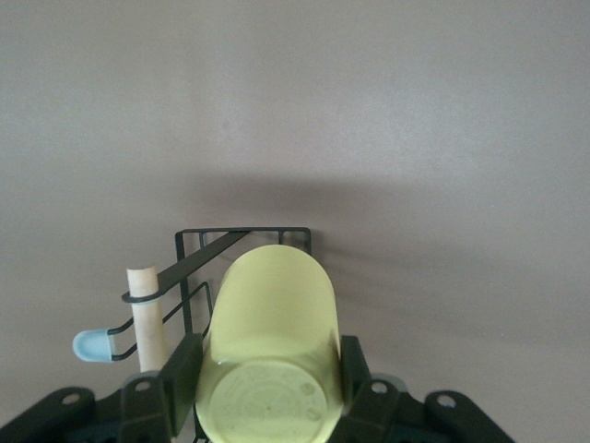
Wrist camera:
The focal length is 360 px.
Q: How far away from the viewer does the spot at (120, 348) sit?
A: 21.7cm
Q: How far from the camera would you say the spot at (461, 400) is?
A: 10.6cm
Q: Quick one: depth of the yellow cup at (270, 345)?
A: 12.9cm
